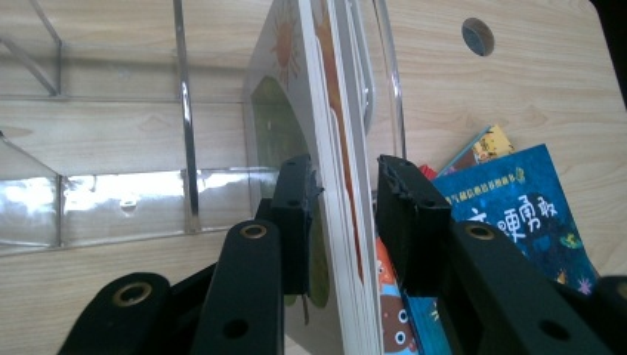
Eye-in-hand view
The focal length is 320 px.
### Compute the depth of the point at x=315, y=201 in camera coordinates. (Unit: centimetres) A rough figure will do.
That's 13cm.

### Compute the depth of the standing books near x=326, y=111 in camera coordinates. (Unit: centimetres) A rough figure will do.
That's 13cm.

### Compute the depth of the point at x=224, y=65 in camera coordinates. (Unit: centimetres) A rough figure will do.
That's 26cm.

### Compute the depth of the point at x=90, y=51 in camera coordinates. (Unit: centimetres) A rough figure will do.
That's 23cm.

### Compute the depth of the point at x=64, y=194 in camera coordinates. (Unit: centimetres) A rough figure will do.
That's 21cm.

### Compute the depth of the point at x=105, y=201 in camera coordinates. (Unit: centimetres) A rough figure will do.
That's 22cm.

